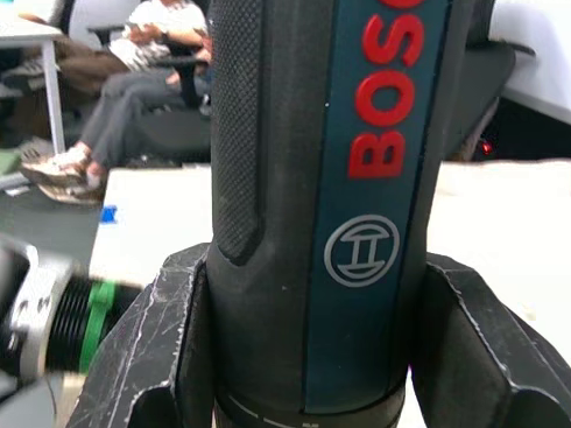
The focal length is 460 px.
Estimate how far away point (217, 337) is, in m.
0.077
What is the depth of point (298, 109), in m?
0.058
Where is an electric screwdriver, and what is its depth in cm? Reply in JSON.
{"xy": [340, 28], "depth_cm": 5.5}
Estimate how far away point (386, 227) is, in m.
0.065
